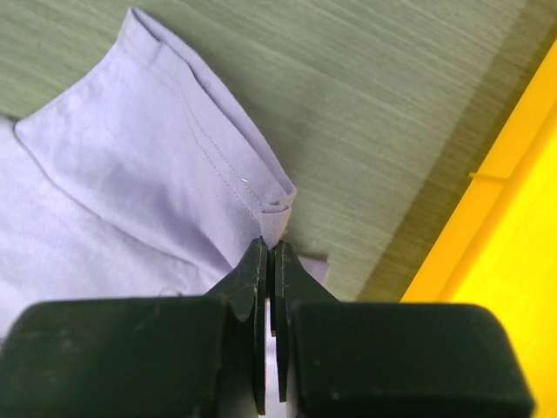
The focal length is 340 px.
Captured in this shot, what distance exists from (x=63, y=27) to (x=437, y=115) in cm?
23.2

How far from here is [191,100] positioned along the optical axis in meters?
0.193

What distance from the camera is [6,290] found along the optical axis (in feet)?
0.723

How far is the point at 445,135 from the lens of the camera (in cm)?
22.1

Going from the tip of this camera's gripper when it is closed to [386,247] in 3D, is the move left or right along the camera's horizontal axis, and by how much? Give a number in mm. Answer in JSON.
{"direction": "right", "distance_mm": 76}

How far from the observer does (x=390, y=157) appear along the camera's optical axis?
22.2 centimetres

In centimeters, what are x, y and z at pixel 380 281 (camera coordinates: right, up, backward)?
(7.1, -5.1, -23.8)

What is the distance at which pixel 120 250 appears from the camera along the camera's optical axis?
0.712 feet

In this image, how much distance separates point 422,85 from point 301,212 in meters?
0.111

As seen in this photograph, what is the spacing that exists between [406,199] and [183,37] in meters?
0.173

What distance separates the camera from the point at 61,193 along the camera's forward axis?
0.689ft

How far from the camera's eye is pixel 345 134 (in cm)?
21.7

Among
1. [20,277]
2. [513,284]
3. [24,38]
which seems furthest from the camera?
[513,284]

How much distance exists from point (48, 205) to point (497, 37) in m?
0.301

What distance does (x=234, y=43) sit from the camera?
0.664ft

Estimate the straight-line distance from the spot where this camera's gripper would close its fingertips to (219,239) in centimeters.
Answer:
6.9

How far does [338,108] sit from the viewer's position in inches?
8.41

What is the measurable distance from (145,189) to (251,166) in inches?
2.97

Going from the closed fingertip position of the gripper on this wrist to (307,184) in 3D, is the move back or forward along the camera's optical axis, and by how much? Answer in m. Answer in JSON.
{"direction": "forward", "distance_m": 0.072}

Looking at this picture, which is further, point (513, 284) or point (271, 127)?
point (513, 284)

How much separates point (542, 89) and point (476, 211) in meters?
0.080

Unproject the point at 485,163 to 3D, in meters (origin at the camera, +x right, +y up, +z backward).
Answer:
(0.132, 0.029, -0.218)

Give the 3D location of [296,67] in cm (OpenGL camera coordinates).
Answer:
(1.0, 8.6, -20.7)

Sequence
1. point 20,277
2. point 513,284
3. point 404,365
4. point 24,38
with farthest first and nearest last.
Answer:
point 513,284 > point 20,277 > point 24,38 > point 404,365

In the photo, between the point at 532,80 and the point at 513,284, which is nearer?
the point at 532,80

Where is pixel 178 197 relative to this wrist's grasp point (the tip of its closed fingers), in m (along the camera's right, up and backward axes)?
(-0.060, 0.025, -0.062)
